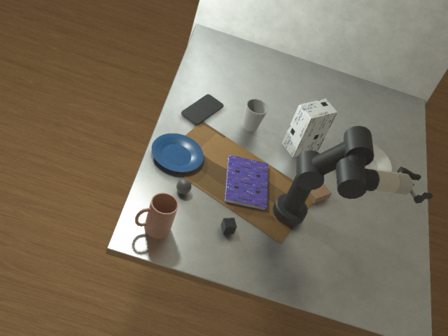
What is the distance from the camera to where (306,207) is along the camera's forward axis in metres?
2.025

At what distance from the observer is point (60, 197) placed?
2.937 meters

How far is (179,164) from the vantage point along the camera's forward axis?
2.054 meters

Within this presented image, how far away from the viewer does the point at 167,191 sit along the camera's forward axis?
77.95 inches

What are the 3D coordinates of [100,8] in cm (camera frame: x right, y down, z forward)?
(-68.4, -88.2, 388.6)

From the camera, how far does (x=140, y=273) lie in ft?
9.128

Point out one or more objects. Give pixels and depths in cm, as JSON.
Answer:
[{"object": "mug", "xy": [157, 220], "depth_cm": 180.5}, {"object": "book", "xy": [246, 183], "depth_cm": 205.6}]

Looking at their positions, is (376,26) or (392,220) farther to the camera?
(376,26)

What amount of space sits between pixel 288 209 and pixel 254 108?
40.5cm

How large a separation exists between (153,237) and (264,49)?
3.267 feet

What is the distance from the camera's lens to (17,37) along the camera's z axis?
11.638 feet

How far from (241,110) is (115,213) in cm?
91.5

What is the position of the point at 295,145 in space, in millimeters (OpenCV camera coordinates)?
(223, -68, 2179)

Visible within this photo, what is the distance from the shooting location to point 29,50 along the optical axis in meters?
3.502

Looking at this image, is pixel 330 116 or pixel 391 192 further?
pixel 330 116

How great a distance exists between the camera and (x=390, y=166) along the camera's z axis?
226.9 cm

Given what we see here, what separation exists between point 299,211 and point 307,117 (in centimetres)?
29.5

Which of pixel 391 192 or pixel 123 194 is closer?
pixel 391 192
